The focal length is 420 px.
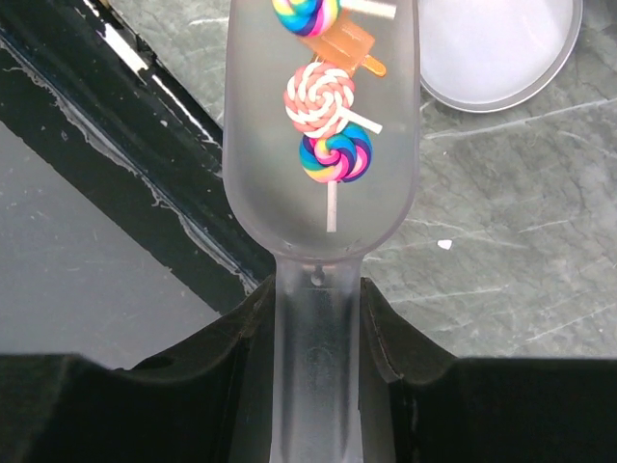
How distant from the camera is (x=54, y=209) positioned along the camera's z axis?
0.34 metres

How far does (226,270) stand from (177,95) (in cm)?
13.8

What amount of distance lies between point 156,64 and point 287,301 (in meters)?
0.20

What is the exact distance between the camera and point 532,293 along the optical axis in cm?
30.0

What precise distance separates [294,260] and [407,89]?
0.210ft

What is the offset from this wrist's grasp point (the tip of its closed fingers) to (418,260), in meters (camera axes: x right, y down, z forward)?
(0.077, 0.004, 0.155)

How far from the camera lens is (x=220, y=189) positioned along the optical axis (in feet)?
1.00

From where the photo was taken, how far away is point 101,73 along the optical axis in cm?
27.4

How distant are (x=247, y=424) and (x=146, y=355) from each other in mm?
383

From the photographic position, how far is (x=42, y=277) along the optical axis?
1.277 ft

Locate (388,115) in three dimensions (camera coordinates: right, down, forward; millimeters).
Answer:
(25, -36, 127)

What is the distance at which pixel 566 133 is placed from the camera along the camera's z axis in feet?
0.77

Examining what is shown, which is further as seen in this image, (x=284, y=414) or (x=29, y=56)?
(x=29, y=56)

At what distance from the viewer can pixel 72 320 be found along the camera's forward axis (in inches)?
16.37

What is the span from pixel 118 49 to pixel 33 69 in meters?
0.06

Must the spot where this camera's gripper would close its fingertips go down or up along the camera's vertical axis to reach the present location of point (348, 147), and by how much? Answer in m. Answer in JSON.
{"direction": "up", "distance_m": 0.043}

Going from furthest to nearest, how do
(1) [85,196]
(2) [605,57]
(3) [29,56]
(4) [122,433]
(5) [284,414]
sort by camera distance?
(1) [85,196] → (3) [29,56] → (2) [605,57] → (5) [284,414] → (4) [122,433]

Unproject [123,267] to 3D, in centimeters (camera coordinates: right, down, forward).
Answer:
(-15.5, 3.0, 36.2)

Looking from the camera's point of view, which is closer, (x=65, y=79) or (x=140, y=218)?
(x=65, y=79)

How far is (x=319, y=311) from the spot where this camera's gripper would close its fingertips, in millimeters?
23

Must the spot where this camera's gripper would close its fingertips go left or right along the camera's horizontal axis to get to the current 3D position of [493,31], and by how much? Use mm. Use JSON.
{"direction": "right", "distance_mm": 93}

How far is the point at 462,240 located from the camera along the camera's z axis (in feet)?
0.94

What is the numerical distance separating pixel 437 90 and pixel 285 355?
0.18 meters

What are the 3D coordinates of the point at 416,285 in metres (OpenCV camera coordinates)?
(0.084, 0.041, 0.317)

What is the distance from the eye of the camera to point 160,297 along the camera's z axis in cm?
37.4

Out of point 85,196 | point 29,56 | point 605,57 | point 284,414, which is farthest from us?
point 85,196

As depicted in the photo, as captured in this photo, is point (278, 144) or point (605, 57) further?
point (605, 57)
